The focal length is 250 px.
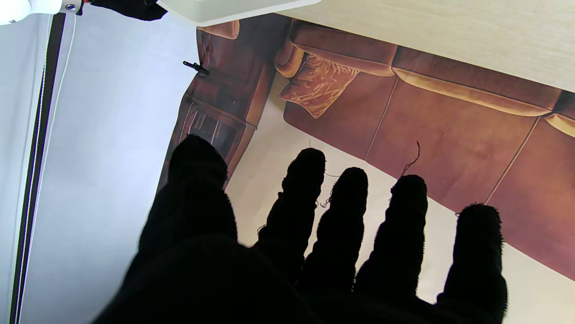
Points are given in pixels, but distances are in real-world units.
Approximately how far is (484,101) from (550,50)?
27.7 centimetres

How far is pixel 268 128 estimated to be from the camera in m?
1.042

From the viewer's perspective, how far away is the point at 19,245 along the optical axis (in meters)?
0.856

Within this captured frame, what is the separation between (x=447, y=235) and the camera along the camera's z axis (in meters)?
0.634

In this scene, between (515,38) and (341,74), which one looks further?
(341,74)

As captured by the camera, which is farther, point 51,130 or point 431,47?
point 51,130

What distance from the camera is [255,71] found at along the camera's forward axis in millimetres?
899

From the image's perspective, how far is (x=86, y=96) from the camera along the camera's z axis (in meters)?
0.843

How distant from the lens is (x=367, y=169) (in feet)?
2.583

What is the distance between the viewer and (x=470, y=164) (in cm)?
61.2

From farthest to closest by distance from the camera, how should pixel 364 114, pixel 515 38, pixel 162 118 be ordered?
pixel 162 118
pixel 364 114
pixel 515 38

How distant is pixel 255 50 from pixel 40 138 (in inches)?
30.14

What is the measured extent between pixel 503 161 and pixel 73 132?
130.7cm

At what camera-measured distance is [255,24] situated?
876 millimetres

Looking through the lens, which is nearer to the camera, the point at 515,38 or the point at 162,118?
the point at 515,38

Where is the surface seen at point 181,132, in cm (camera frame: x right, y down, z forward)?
(-43.8, -12.1, 95.3)

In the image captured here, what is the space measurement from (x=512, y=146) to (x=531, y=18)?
378 millimetres

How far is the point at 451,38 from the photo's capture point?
0.427 meters

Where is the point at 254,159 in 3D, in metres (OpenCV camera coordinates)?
(-0.170, -0.018, 1.068)

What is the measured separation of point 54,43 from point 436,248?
49.12 inches

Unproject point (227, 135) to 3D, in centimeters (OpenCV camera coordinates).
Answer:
(-25.3, -10.4, 92.6)

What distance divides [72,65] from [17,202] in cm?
49.5

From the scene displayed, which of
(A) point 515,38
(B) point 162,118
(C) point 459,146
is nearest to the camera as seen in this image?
(A) point 515,38
